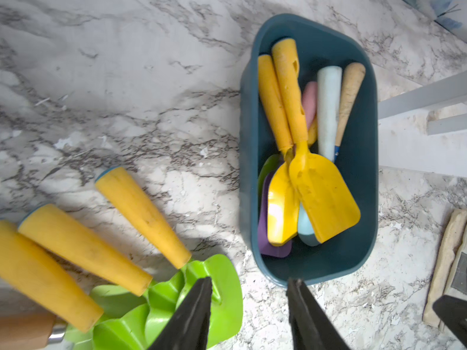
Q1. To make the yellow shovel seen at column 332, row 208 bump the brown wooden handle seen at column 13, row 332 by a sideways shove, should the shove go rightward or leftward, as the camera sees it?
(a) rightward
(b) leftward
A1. b

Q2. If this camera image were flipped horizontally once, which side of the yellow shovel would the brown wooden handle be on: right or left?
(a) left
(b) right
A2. b

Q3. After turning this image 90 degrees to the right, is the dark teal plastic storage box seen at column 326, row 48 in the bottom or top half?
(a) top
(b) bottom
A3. b

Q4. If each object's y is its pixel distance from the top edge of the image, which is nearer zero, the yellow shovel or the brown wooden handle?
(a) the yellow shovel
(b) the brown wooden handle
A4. a

